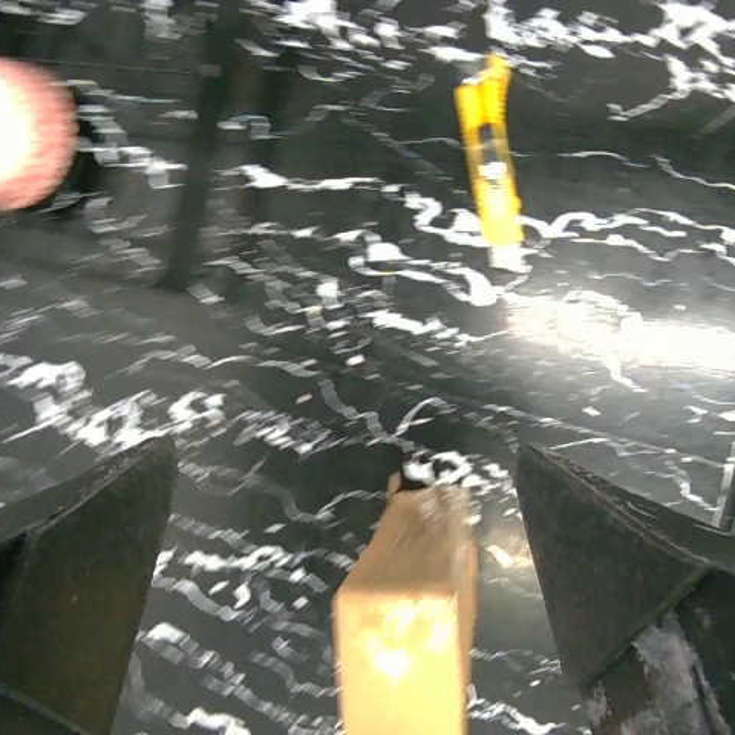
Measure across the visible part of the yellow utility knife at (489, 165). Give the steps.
Physical size: about 13.6 cm
Edge pixels: (481, 70), (498, 265)
Apparent size = sqrt((498 - 481)^2 + (265 - 70)^2) = 196 px
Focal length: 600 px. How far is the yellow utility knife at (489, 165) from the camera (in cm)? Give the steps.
Depth = focal length * physical size / apparent size = 600 * 13.6 / 196 = 41.6 cm
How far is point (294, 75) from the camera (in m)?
0.445
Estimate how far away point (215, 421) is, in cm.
46.8
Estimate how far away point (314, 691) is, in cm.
45.3
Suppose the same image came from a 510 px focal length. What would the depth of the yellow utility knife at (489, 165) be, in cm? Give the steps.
Depth = focal length * physical size / apparent size = 510 * 13.6 / 196 = 35.4 cm
